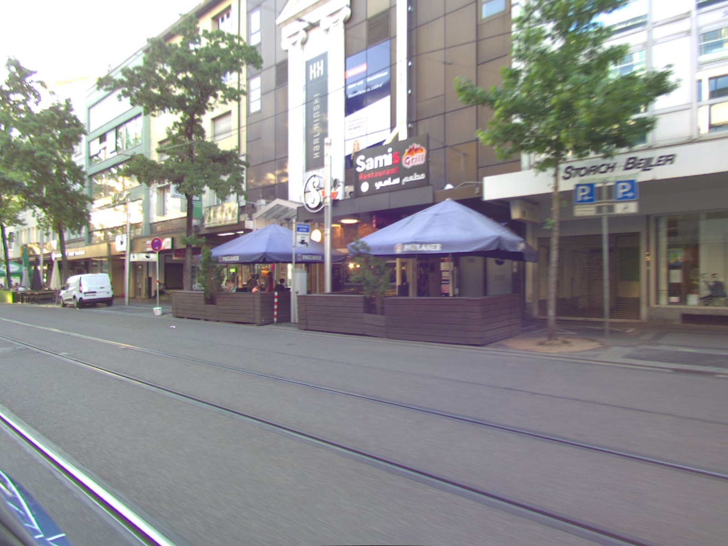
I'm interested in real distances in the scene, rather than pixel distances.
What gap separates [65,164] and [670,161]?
31.7 m

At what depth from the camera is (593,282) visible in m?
18.2

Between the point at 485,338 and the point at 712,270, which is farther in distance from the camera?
the point at 712,270

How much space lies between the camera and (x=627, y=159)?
950cm

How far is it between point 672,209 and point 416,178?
6.79 metres

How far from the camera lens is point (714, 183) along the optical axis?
33.6 feet

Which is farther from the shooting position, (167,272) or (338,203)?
(167,272)

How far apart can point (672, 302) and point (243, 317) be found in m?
12.6

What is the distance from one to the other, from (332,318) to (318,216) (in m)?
5.29

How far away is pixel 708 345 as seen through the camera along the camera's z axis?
8660 mm

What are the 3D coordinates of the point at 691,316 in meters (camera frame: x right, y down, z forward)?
(8.48, 1.11, 11.48)

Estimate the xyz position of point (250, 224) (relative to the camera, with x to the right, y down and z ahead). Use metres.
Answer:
(-4.89, -2.04, 19.82)

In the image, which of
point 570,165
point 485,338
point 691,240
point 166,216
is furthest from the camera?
point 166,216

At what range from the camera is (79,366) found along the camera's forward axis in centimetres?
826

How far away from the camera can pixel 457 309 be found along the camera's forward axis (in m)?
9.47

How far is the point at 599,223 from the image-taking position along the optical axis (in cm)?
1255

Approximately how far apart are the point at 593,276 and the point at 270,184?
15338 millimetres

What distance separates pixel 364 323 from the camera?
1133 cm

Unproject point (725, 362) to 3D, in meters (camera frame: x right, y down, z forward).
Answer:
(5.79, 1.39, 7.08)

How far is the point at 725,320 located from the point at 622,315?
3.88 meters

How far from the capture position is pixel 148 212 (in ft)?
104

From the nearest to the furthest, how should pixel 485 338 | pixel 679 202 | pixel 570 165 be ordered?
pixel 485 338 → pixel 570 165 → pixel 679 202

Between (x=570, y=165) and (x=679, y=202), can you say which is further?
(x=679, y=202)
